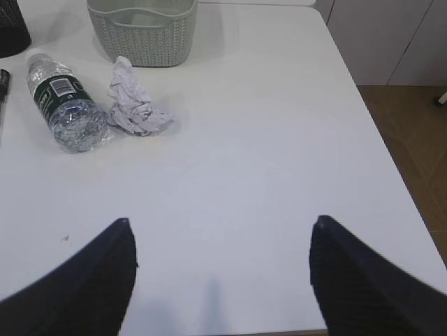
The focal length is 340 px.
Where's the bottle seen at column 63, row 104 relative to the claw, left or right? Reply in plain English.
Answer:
From what I can see, left.
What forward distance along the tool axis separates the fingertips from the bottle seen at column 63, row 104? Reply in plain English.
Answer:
Estimated 28.1 cm.
